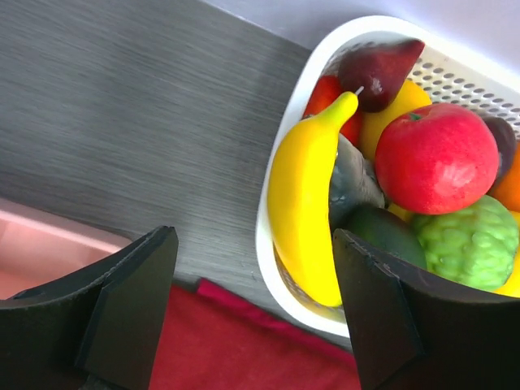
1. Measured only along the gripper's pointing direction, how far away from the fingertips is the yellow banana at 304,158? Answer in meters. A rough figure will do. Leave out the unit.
0.05
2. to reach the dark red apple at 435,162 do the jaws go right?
Yes.
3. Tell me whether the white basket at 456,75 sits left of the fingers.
No.
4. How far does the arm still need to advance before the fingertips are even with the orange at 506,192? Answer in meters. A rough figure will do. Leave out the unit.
0.12
